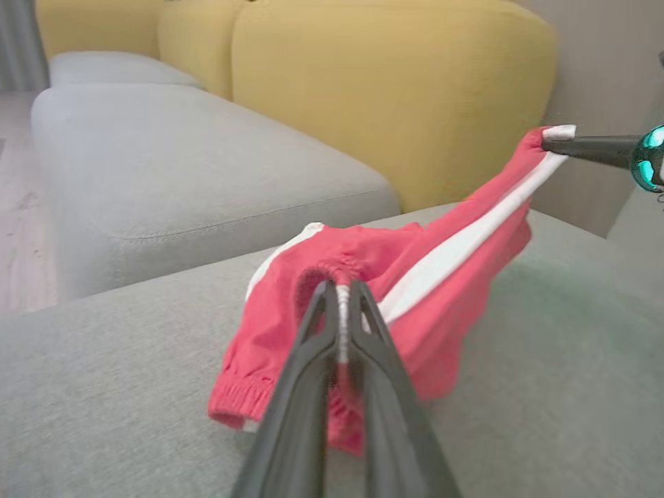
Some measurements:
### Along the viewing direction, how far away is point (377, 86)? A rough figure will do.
75 centimetres

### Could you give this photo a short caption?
Grippers handling clothing on a sofa

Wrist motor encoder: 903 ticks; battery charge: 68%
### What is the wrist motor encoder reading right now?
The wrist motor encoder reads 903 ticks.

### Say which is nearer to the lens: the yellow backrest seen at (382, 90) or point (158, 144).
Point (158, 144)

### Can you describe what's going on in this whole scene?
A pinkish-red garment with white stripes lies bunched up on a grey sofa seat with yellow back cushions. A dark gripper in the foreground holds one part of it, while another dark tool on the right lifts a corner. Part of a pale floor is visible at the left.

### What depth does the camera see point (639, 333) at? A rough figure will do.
29 centimetres

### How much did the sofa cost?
I can't tell the sofa's price from a photo.

